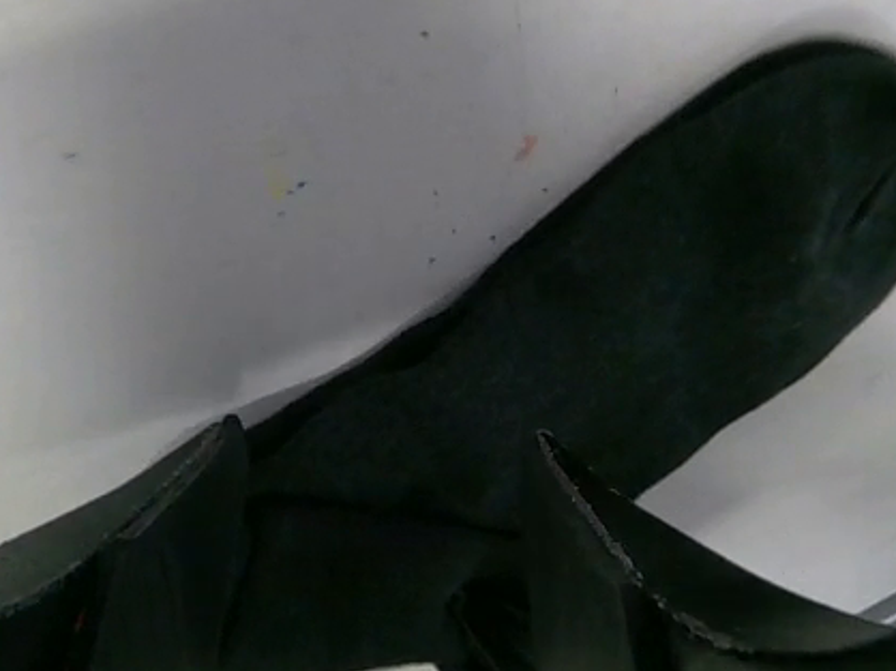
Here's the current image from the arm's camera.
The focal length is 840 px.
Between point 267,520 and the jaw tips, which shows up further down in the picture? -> point 267,520
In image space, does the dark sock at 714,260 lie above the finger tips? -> yes
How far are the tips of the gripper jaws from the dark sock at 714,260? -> 3.3 in
